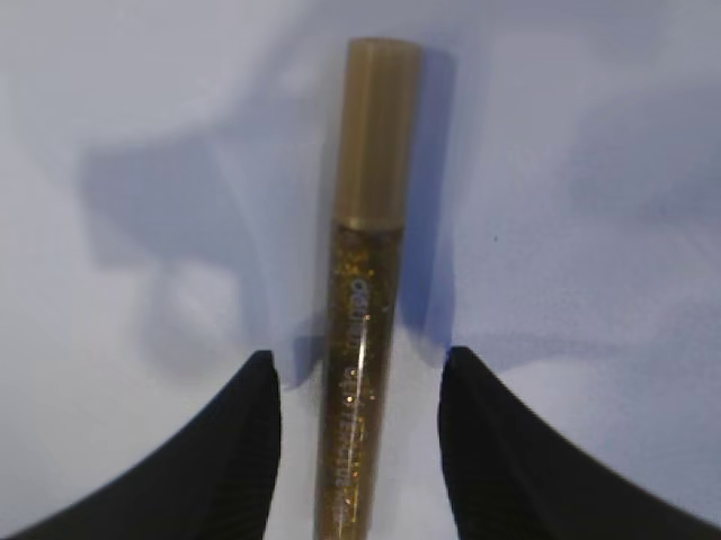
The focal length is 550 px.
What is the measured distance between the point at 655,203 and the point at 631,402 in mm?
50

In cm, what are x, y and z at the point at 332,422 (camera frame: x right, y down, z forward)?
(-0.7, 3.9, 12.4)

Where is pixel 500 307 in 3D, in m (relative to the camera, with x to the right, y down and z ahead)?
(0.030, 0.013, 0.122)

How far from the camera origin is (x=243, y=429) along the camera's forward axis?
0.282 ft

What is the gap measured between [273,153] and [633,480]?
121 mm

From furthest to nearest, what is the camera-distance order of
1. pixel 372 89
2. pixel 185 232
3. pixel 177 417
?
pixel 177 417 → pixel 185 232 → pixel 372 89

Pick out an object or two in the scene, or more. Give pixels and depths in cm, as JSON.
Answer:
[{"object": "colored glue", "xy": [366, 282], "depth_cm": 10.7}]

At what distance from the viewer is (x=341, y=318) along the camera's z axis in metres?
0.111

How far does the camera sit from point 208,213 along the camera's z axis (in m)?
0.117

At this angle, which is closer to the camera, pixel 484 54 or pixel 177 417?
pixel 484 54

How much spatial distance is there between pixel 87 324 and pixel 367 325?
0.068 m

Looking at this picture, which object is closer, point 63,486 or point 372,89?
point 372,89

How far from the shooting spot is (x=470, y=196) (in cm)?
11.2

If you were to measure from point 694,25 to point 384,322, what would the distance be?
78 millimetres

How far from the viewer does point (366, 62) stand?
0.093 metres

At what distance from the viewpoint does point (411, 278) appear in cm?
12.0

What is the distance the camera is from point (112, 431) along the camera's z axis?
143 millimetres

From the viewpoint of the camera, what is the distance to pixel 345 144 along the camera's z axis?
0.100 metres
